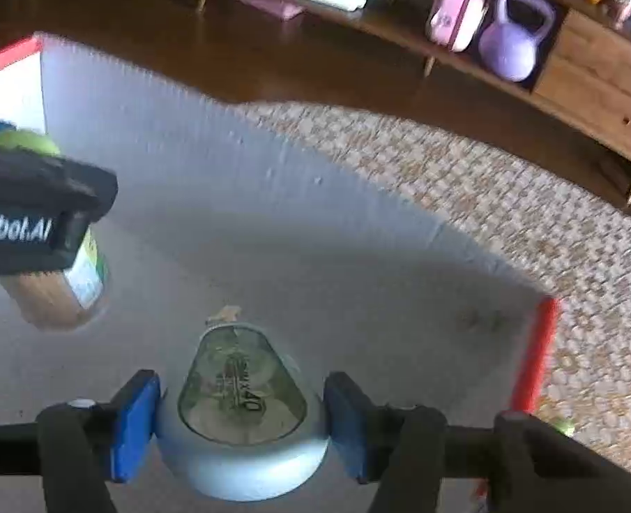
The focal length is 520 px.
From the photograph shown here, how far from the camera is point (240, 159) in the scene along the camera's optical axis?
0.218 metres

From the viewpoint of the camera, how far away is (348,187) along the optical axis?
0.202 m

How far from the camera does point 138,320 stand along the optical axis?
25.1 cm

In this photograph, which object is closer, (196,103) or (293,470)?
(293,470)

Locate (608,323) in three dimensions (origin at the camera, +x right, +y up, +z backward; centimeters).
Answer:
(22.1, -4.9, -34.3)

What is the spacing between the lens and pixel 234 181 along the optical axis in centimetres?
22.6

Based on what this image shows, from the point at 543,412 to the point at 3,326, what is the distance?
0.304 m

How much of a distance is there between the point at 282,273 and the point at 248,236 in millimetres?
24

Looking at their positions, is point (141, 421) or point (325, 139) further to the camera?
point (325, 139)

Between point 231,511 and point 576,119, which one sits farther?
point 576,119

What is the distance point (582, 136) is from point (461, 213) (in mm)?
1590

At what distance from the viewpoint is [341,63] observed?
1.576m

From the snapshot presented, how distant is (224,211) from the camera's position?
0.784 ft

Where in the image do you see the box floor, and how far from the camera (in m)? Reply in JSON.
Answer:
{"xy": [255, 218], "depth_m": 0.232}

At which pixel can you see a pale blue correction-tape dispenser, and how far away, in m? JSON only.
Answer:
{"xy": [242, 413], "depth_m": 0.113}

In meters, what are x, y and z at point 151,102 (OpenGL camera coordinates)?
(-0.073, 0.070, -0.220)

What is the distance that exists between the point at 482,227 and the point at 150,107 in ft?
0.844

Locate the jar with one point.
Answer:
[74,285]

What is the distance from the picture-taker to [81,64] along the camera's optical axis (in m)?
0.223

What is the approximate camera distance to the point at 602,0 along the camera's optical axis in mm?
1245
